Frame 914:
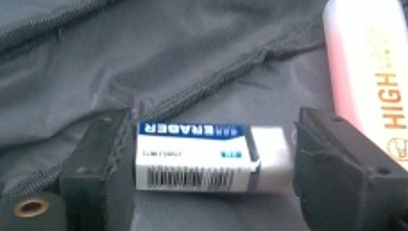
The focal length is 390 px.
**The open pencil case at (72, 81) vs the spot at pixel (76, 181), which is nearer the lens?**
spot at pixel (76, 181)

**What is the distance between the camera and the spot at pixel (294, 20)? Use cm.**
14.7

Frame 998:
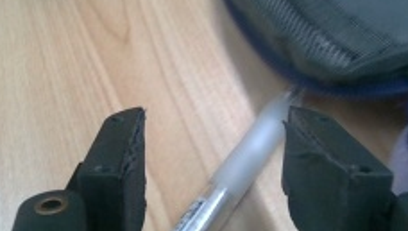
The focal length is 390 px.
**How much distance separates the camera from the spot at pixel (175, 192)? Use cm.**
13.3

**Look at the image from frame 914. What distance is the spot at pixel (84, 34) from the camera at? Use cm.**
11.7

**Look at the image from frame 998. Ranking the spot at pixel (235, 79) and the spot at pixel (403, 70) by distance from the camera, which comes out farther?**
spot at pixel (235, 79)

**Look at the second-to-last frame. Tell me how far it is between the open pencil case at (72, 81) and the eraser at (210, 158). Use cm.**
5.6

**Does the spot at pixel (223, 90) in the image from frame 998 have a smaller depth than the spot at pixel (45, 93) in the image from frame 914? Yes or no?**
no

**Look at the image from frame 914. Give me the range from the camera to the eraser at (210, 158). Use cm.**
8.9

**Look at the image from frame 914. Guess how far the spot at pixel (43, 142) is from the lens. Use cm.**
11.8

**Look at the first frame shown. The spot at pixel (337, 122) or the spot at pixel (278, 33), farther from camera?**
spot at pixel (278, 33)

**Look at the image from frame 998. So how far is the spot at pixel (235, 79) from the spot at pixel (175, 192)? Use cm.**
5.1

